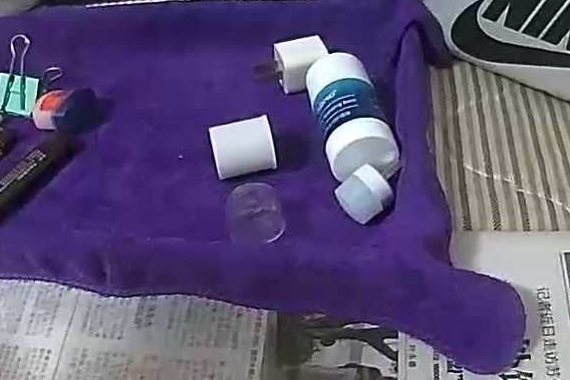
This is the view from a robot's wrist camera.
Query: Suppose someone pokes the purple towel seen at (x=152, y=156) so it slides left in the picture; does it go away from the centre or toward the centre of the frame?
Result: Away from the centre
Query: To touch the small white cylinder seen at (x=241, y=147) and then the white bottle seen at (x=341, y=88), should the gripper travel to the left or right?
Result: Right
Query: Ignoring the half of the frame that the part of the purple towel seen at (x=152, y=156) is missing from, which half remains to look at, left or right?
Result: Left
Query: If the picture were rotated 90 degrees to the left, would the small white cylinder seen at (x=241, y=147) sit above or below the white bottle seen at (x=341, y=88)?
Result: Below
